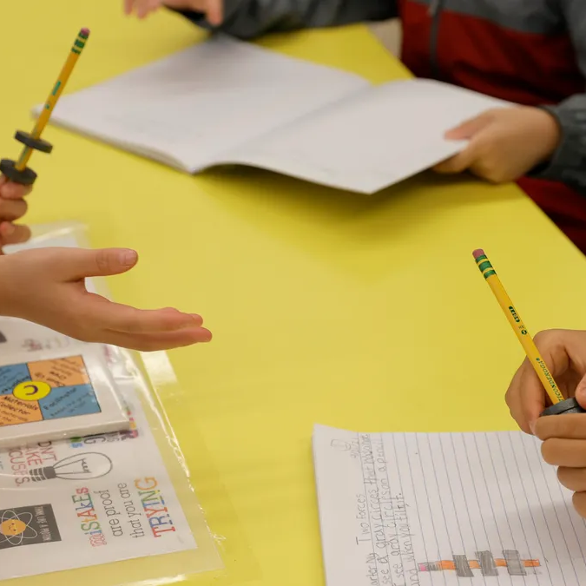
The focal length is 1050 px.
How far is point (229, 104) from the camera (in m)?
1.202
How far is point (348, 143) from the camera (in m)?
1.097
